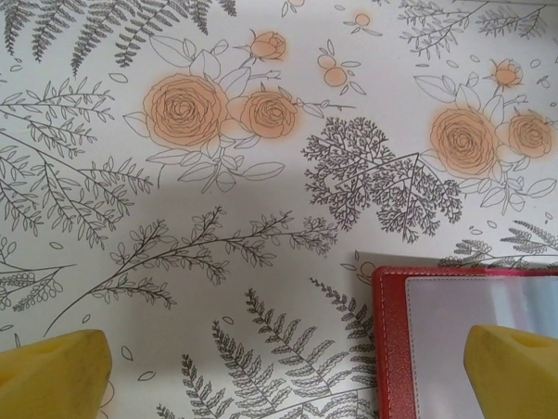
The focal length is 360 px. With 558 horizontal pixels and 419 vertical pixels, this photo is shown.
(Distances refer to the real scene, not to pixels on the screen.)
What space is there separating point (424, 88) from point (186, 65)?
129 mm

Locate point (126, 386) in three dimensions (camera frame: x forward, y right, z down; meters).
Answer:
(0.144, -0.062, 0.071)

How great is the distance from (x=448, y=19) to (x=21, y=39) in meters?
0.23

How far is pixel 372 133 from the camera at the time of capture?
0.19 m

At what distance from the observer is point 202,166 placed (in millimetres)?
171

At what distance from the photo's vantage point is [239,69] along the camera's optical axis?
186 millimetres

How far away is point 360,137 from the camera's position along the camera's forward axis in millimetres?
186

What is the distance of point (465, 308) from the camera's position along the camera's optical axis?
0.526 ft

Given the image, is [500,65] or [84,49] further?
[500,65]

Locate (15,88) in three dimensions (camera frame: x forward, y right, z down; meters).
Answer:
(0.168, -0.123, -0.057)

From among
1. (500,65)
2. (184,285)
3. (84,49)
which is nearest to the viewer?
(184,285)

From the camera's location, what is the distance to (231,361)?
0.15 m

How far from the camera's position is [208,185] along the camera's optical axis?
16.9cm

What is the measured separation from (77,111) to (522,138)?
0.764 ft

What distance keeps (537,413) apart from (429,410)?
97 mm

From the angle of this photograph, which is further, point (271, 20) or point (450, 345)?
point (271, 20)

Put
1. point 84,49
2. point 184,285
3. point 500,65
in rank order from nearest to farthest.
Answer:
point 184,285 → point 84,49 → point 500,65

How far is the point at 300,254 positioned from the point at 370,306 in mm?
40

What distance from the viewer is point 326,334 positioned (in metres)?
0.16

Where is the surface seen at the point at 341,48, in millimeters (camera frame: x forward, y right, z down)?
(198, 34, -88)

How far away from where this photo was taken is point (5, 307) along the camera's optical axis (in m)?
0.14

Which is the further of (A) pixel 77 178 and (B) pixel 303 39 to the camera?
(B) pixel 303 39

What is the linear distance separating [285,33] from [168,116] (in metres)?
0.08
